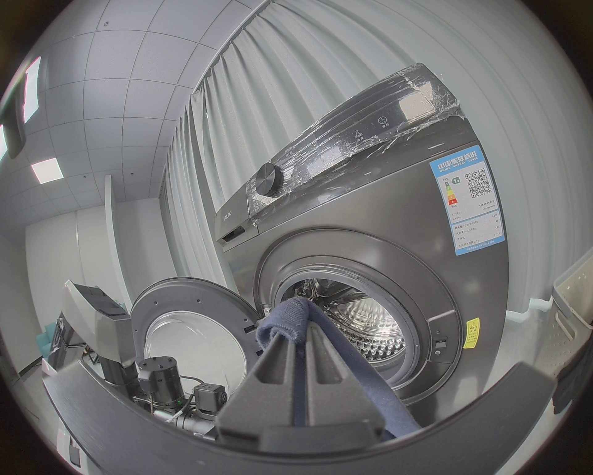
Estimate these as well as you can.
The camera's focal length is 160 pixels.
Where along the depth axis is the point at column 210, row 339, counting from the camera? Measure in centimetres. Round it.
34
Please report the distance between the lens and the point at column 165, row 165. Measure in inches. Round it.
96
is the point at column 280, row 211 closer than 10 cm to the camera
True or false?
false
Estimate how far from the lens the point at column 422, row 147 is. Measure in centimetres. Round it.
13
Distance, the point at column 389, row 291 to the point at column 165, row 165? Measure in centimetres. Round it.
381
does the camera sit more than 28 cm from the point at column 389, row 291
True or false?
false
